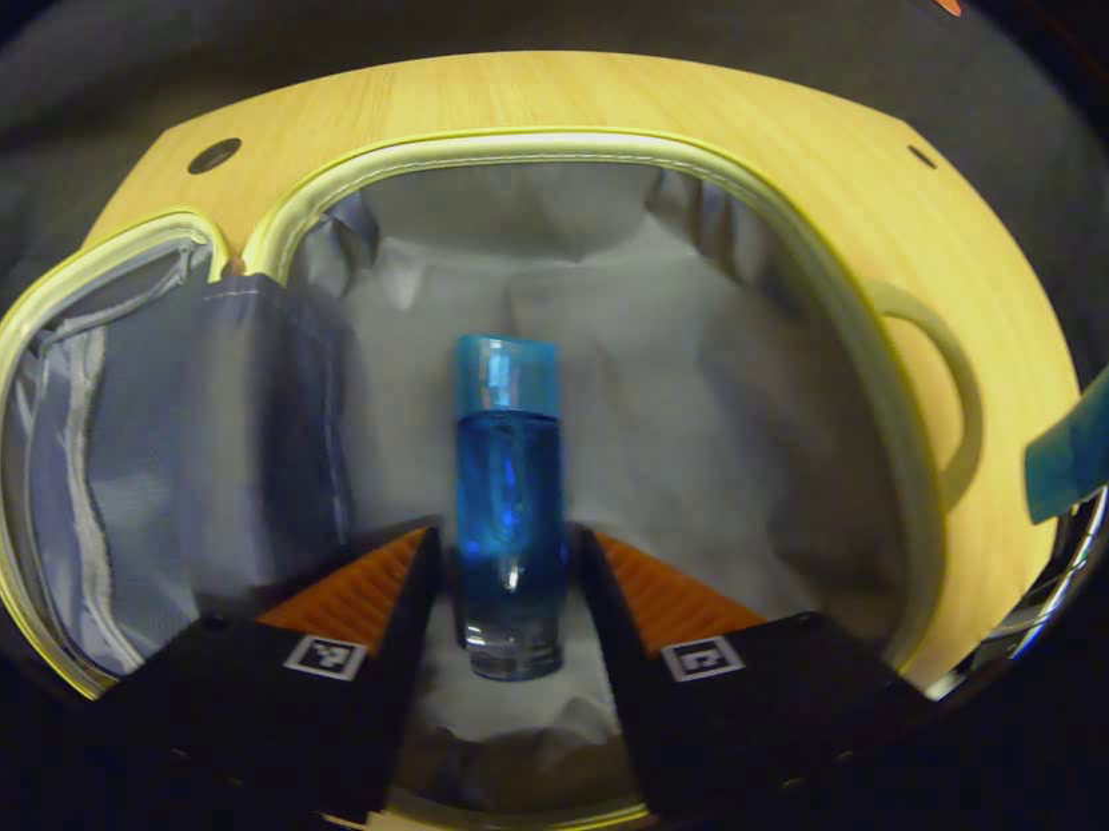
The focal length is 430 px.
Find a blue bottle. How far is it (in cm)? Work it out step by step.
Location: (507, 368)
Edges: (456, 508), (562, 506)
Size in the image = sqrt((562 - 456)**2 + (508 - 506)**2) = 106 px
Real size ~ 3.5 cm
Depth = focal length * real size / size in the image = 430 * 3.5 / 106 = 14.2 cm
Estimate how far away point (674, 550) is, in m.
0.14
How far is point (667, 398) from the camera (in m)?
0.17
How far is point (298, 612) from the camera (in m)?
0.08
